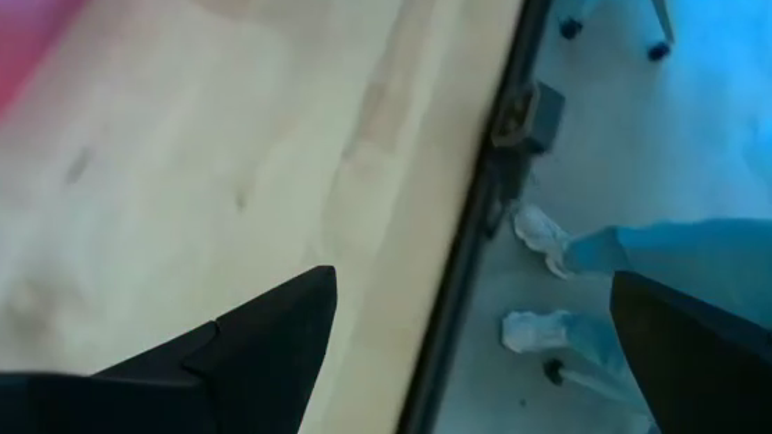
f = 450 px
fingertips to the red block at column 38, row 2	21.2 centimetres to the left; 7.7 centimetres up; 15.5 centimetres forward.
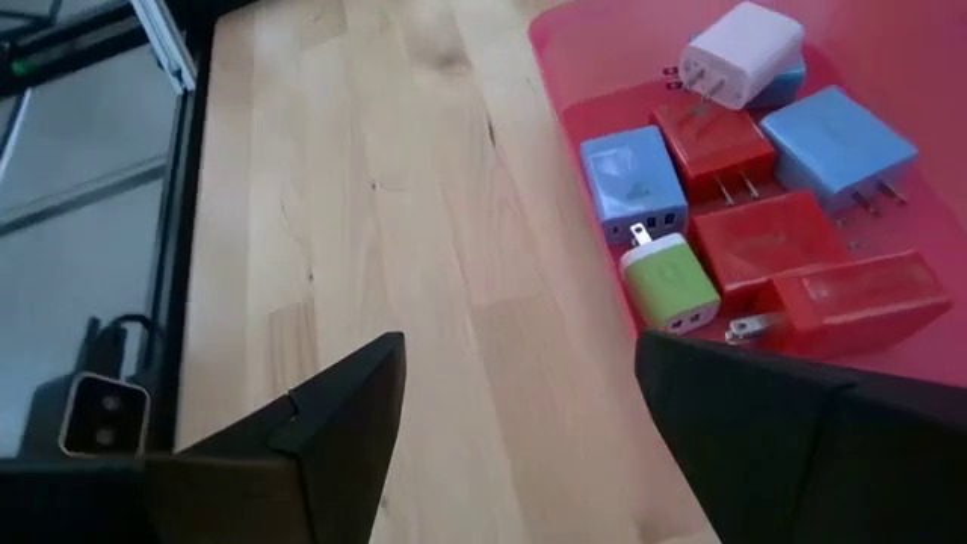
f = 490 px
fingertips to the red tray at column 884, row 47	21.1 centimetres to the right; 7.7 centimetres up; 19.9 centimetres forward.
